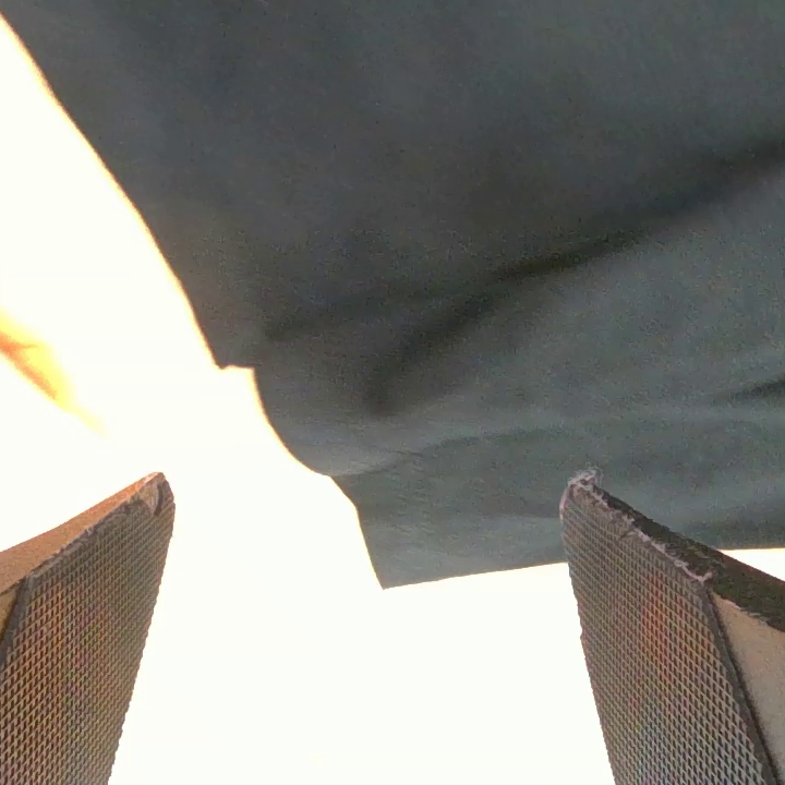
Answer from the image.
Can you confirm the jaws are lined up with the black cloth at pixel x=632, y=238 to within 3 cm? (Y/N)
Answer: N.
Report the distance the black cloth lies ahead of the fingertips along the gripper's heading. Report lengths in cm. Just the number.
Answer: 4.9
